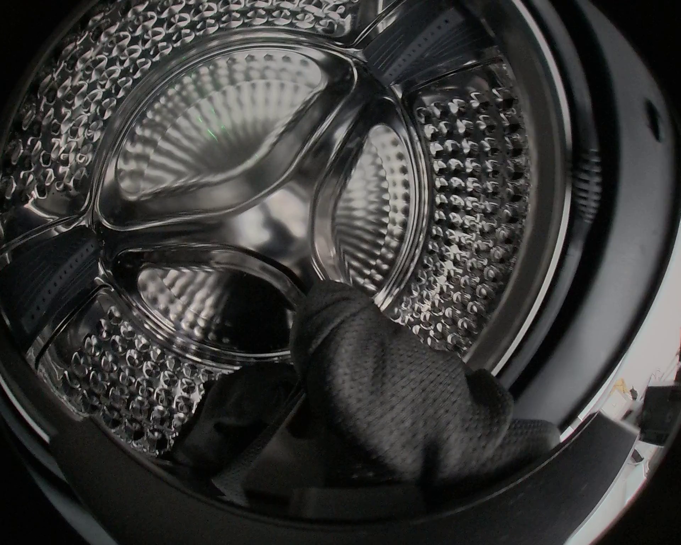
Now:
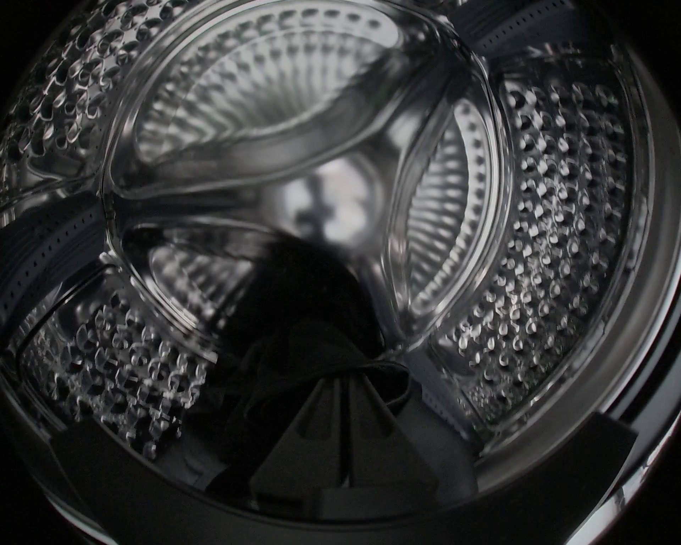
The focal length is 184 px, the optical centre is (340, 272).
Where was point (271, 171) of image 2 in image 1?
[228, 206]
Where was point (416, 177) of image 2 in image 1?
[337, 192]
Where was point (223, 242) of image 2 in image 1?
[195, 259]
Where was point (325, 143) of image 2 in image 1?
[266, 178]
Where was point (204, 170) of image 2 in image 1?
[177, 204]
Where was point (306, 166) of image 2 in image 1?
[255, 199]
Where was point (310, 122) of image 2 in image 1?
[253, 163]
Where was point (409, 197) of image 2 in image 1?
[334, 208]
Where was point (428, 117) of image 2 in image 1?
[344, 144]
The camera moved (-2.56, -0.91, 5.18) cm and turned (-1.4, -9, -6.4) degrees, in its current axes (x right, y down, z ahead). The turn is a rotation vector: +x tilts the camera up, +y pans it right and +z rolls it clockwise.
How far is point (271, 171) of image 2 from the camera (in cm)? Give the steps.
Match in image 1: (228, 206)
Lens distortion: too large to triangulate
Depth by eye ≈ 12.2 cm
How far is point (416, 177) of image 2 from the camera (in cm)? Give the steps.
Match in image 1: (337, 192)
Lens distortion: too large to triangulate
Depth by eye ≈ 14.8 cm
